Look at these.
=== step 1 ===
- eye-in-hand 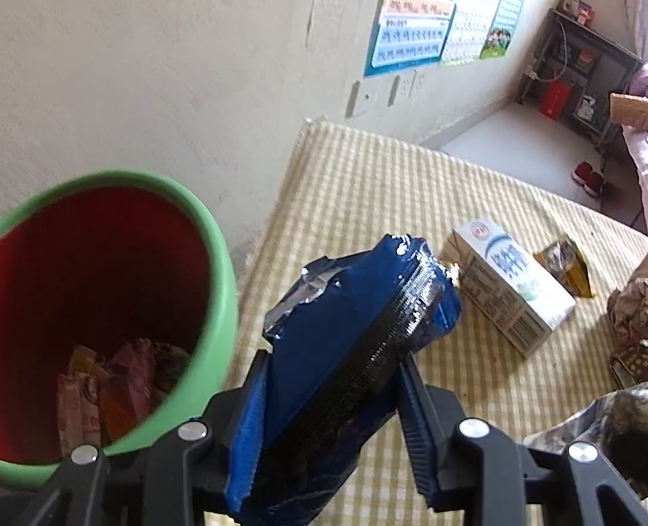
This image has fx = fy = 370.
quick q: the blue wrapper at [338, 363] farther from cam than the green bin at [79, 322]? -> no
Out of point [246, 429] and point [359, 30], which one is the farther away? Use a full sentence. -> In terms of distance to the camera, between point [246, 429] and point [359, 30] the larger belongs to point [359, 30].
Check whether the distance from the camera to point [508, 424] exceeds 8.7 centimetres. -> yes
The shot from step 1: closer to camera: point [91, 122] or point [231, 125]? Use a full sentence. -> Of point [91, 122] and point [231, 125], the lower depth value goes to point [91, 122].
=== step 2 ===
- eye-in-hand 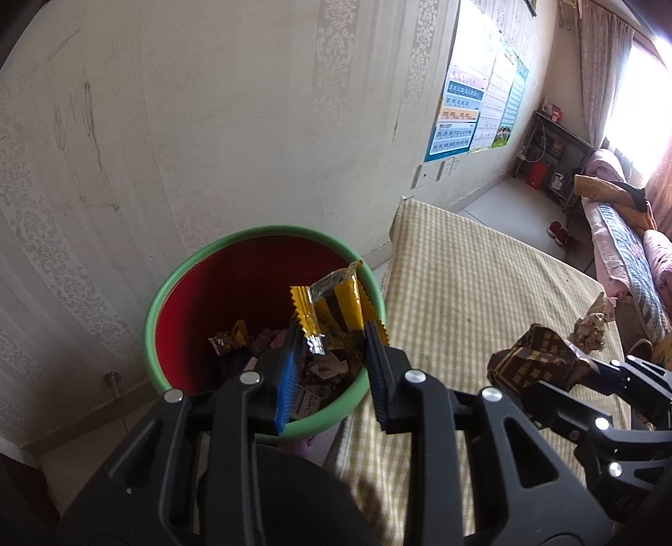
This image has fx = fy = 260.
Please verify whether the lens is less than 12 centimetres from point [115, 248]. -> no
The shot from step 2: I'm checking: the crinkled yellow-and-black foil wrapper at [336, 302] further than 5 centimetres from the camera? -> yes
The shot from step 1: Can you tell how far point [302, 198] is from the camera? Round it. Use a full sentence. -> Point [302, 198] has a depth from the camera of 33 centimetres.
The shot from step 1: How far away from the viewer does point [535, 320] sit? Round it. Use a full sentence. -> Measured from the camera, point [535, 320] is 23 centimetres away.
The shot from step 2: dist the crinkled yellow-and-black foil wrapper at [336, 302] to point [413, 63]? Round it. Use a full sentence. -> A string stretched from the crinkled yellow-and-black foil wrapper at [336, 302] to point [413, 63] would measure 61 centimetres.
